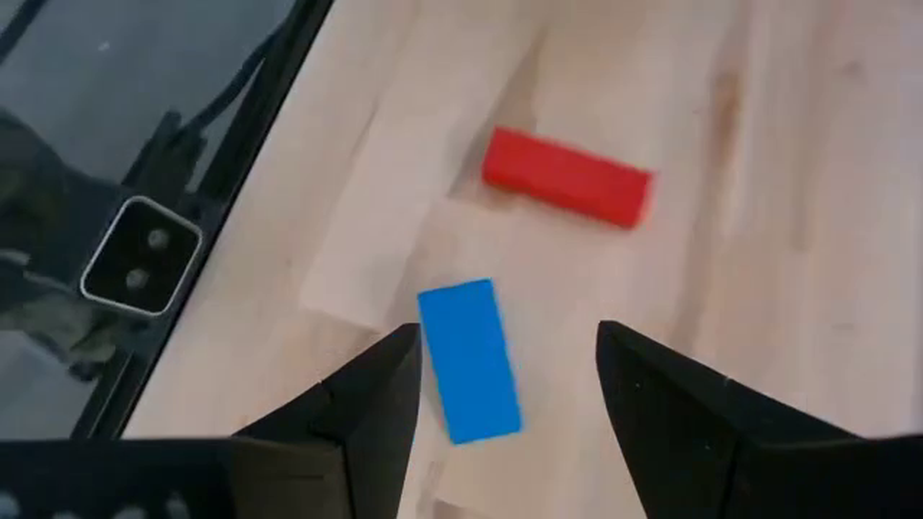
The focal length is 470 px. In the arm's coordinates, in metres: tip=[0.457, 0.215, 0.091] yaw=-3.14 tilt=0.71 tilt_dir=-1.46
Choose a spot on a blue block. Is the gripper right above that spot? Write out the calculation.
Blue block: at (463, 329)
Going straight down, the gripper lands at: (515, 379)
Gap right in the image: about -0.021 m
Gap up in the image: about 0.020 m
Image right, in the arm's axes = (cos(yaw), sin(yaw)) = (cos(-3.14), sin(-3.14)) = (-1.000, -0.002)
Image up, in the arm's axes = (-sin(yaw), cos(yaw)) = (0.002, -1.000)
Move = gap right * image right + gap up * image up = -0.021 * (-1.000, -0.002) + 0.020 * (0.002, -1.000) = (0.021, -0.020) m
Target = tip + move = (0.457, 0.215) + (0.021, -0.020) = (0.478, 0.195) m
Length of the move = sqrt(0.021^2 + (-0.020)^2) = 0.029 m
Lined up (within 0.02 m)? 0.029 >= 0.02, so no
